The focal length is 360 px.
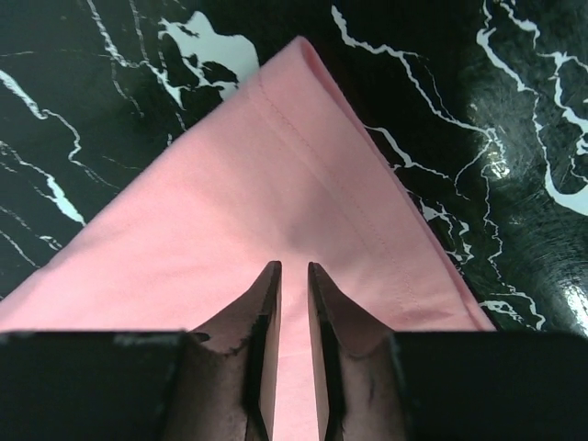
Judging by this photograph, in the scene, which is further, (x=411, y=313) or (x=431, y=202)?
(x=411, y=313)

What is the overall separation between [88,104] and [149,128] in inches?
1.19

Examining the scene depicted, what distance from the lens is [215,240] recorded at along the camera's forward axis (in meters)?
0.170

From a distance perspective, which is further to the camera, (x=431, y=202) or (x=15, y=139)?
(x=15, y=139)

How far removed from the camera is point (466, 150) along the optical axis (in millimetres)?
120

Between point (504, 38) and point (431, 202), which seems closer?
point (504, 38)

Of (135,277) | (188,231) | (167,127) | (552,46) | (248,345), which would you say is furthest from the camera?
(135,277)

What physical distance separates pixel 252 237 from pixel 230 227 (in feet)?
0.036

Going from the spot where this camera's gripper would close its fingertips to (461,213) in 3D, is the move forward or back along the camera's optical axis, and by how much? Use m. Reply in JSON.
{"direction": "back", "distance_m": 0.018}

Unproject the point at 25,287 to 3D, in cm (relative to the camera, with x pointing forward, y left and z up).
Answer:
(24.0, 18.4, -4.2)

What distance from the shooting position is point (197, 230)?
6.67 inches

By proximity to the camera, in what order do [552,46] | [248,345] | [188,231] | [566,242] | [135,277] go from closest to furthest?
[248,345]
[552,46]
[566,242]
[188,231]
[135,277]

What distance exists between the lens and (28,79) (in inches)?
6.21

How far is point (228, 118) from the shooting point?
13.7 centimetres

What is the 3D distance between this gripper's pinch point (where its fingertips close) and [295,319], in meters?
0.048

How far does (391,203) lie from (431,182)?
0.053ft

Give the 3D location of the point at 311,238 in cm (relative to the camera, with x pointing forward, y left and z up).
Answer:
(15.7, -0.6, -0.6)

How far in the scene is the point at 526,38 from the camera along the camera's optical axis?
100 millimetres

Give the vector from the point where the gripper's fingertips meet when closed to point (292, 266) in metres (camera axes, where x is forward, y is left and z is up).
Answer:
(0.021, 0.001, -0.001)

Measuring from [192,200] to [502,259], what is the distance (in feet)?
0.425

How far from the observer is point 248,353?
0.062m

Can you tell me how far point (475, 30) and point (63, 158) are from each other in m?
0.183

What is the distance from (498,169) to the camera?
0.120 metres

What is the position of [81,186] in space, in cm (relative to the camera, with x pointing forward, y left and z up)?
(18.2, 11.0, 2.0)

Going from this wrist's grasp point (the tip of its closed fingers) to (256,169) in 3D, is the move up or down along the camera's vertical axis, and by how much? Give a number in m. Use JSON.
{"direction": "up", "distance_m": 0.042}

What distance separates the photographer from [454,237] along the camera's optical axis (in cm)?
13.7

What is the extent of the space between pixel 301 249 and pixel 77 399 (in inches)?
5.26
